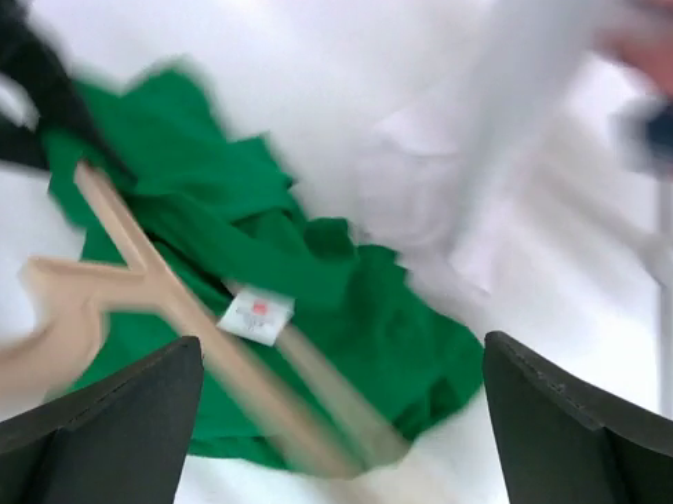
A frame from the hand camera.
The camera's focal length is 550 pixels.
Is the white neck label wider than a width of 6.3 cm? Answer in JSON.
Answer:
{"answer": false}
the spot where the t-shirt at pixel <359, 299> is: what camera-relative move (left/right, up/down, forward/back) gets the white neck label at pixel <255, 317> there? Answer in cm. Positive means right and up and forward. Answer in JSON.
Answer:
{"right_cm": 5.5, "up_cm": 0.6, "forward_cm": 7.4}
